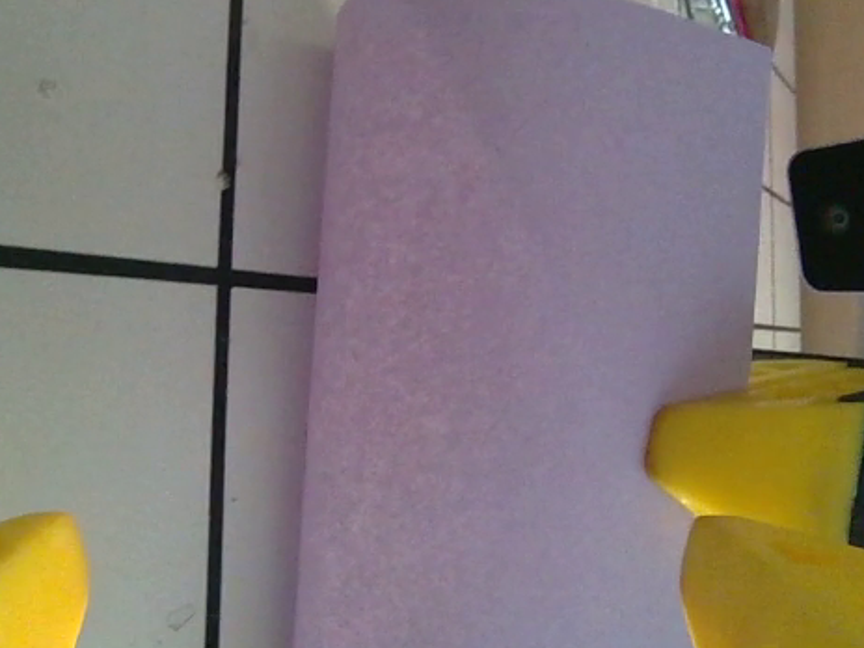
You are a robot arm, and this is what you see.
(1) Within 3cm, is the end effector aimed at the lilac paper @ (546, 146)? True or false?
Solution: False.
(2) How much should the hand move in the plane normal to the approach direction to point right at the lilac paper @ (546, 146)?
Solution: 3.4cm right / 3.1cm up.
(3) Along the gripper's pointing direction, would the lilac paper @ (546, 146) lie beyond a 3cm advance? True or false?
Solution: True.
